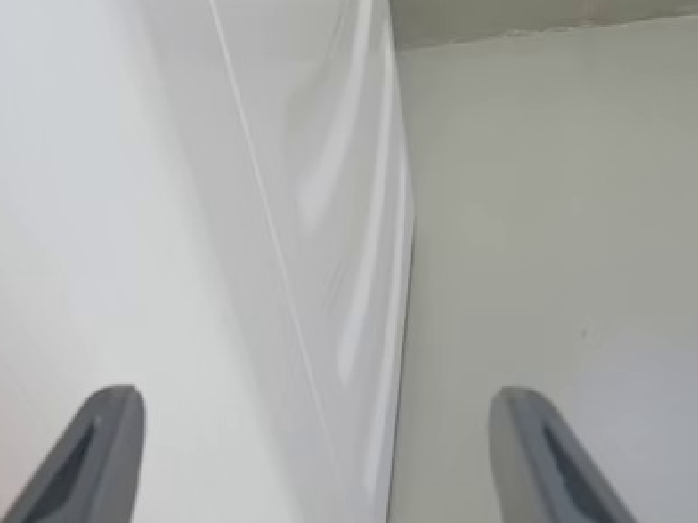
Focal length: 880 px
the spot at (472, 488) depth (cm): 52.1
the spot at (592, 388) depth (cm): 56.6
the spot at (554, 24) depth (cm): 89.4
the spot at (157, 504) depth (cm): 31.3
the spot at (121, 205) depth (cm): 22.2
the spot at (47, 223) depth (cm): 22.8
